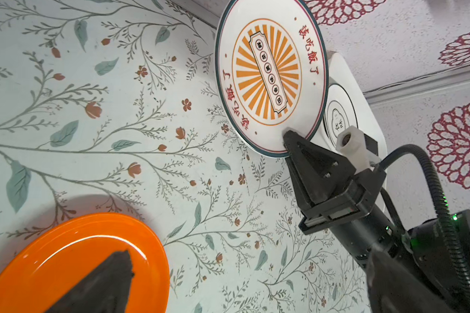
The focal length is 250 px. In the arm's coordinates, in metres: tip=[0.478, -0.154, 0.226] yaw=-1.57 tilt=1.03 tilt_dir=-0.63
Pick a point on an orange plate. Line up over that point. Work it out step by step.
Orange plate: pixel (38, 260)
Going straight down, the gripper lands at: (88, 231)
Offset right in the picture: about -0.033 m
Offset up in the picture: about -0.020 m
Picture right, in the arm's axes = (cos(yaw), sin(yaw)) = (cos(-1.57), sin(-1.57)) = (0.001, -1.000)
Picture up, in the arm's axes = (-sin(yaw), cos(yaw)) = (1.000, 0.001)
Move = offset right * picture right + offset up * picture up = -0.033 * (0.001, -1.000) + (-0.020) * (1.000, 0.001) = (-0.020, 0.033) m
New position = tip + move = (0.478, -0.154) + (-0.020, 0.033) = (0.458, -0.121) m
Distance to move = sqrt((-0.020)^2 + 0.033^2) = 0.039 m
Lined up already (within 0.02 m)? 0.039 >= 0.02, so no
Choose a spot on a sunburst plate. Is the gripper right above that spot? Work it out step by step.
Sunburst plate: pixel (267, 69)
Going straight down, the gripper lands at: (88, 231)
Offset right in the picture: about 0.124 m
Offset up in the picture: about 0.157 m
Picture right, in the arm's axes = (cos(yaw), sin(yaw)) = (cos(-1.57), sin(-1.57)) = (0.001, -1.000)
Picture up, in the arm's axes = (-sin(yaw), cos(yaw)) = (1.000, 0.001)
Move = offset right * picture right + offset up * picture up = 0.124 * (0.001, -1.000) + 0.157 * (1.000, 0.001) = (0.157, -0.124) m
New position = tip + move = (0.478, -0.154) + (0.157, -0.124) = (0.635, -0.278) m
Distance to move = sqrt(0.157^2 + (-0.124)^2) = 0.200 m
Lined up (within 0.02 m)? 0.200 >= 0.02, so no
